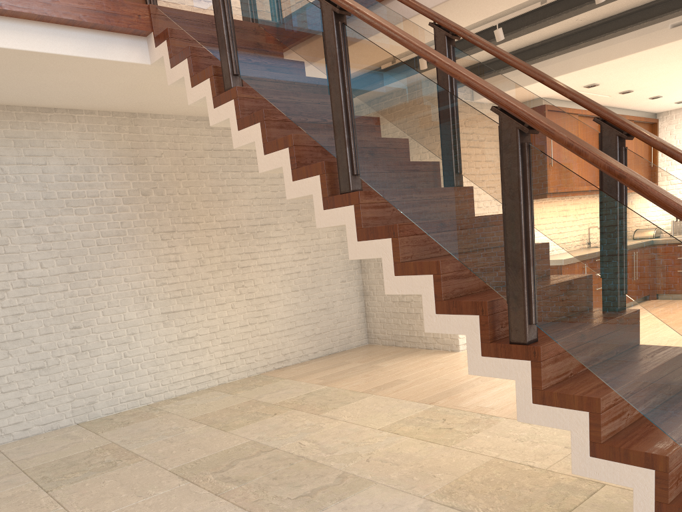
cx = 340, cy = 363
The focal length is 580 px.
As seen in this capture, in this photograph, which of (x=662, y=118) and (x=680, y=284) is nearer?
(x=680, y=284)

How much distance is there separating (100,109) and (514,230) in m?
4.57

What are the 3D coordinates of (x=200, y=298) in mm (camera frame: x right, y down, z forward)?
(-1527, -715, 6294)

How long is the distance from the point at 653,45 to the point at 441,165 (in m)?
3.97

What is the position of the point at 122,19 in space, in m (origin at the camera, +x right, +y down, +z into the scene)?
(-1.53, -2.41, 4.06)

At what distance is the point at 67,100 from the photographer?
5.00 meters

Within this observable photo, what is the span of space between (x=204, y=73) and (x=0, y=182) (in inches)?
92.0

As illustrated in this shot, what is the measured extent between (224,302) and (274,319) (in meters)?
0.71

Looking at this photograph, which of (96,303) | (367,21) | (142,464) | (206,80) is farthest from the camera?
(96,303)

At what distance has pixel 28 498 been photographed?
385 centimetres

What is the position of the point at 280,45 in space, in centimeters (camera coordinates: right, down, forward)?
(-35, -181, 329)

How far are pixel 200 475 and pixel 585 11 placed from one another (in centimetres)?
437

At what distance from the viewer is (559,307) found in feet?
7.79

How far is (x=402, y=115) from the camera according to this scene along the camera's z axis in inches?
109

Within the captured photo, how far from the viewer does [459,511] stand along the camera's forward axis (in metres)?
3.03

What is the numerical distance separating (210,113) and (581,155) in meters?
2.64

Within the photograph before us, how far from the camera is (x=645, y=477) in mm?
2214

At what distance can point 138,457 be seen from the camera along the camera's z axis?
443 cm

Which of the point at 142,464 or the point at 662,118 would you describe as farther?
the point at 662,118

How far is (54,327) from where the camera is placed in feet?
17.6

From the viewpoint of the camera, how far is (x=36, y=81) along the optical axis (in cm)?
441

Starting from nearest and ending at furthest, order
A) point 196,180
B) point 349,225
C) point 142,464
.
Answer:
point 349,225
point 142,464
point 196,180

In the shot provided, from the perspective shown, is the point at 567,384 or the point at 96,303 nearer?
the point at 567,384
